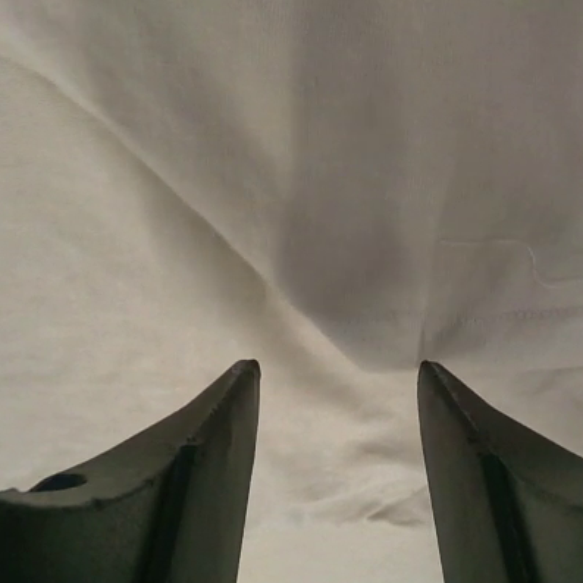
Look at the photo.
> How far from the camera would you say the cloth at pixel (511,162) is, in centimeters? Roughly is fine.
14 centimeters
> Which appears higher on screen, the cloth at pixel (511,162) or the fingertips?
The cloth at pixel (511,162)
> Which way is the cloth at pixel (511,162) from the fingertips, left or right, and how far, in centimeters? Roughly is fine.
Right by 4 centimeters
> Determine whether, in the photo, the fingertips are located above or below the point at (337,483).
Above
